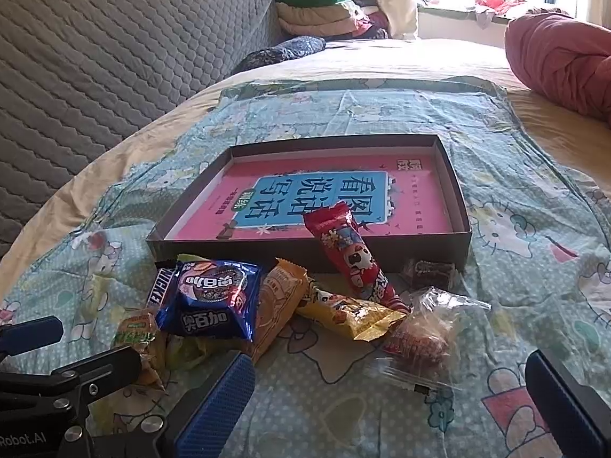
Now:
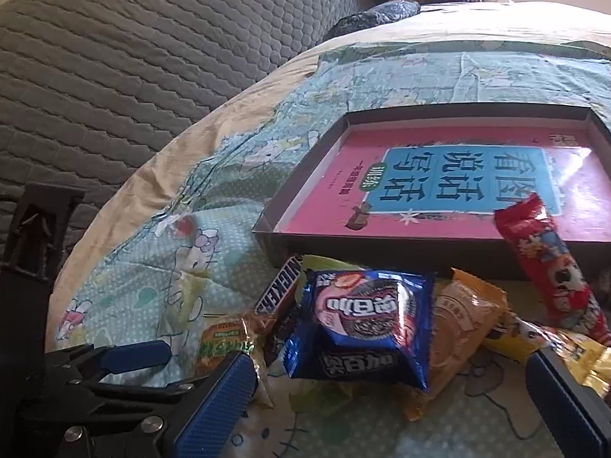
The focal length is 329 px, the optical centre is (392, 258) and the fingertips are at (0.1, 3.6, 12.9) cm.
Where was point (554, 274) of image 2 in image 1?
[348, 258]
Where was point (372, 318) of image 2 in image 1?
[214, 289]
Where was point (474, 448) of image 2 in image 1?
[292, 390]
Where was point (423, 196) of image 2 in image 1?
[277, 214]
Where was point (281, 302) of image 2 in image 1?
[165, 292]
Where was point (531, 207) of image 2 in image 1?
[336, 211]
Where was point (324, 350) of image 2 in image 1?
[183, 312]
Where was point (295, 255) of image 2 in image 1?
[175, 257]
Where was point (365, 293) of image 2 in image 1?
[213, 274]
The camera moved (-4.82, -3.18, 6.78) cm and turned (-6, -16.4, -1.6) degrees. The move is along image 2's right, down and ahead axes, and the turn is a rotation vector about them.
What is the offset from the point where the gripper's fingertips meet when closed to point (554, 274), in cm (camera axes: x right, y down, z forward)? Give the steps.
In image 1: (348, 258)
Lens distortion: too large to triangulate
Estimated depth ≈ 15.3 cm
Right of the camera ≈ 8.3 cm
Down from the camera ≈ 0.8 cm
From the fingertips = (right, down, depth) - fingertips = (8.3, 0.8, 15.3) - (0.1, 3.6, 12.9) = (8.2, -2.8, 2.4) cm
Between the fingers? no
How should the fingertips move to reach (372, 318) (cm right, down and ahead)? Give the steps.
In image 1: (214, 289)
Lens distortion: large, but it mostly cancels out here
Without the rotation = (214, 289) rotated by (6, 16.4, 1.6) degrees = (322, 250)
Disparity in y = 250 - 318 = -68 px
Pixels from centre = 250 - 258 = -8 px
Depth = (focal length · move down - pixels from centre · move ahead) / disparity = (329 · (-3.18) - (-8) · 6.78) / (-68) = (-1046.22 - (-54.24)) / (-68) = -991.98 / (-68) = 14.6 cm
Right of the camera = (x - centre x) · depth / focal length = (372 - 392) · 14.6 / 329 = -0.9 cm
Down from the camera = (y - centre y) · depth / focal length = (318 - 258) · 14.6 / 329 = 2.7 cm
From the fingertips = (right, down, depth) - fingertips = (-0.9, 2.7, 14.6) - (0.1, 3.6, 12.9) = (-1.0, -0.9, 1.7) cm
Between the fingers? no
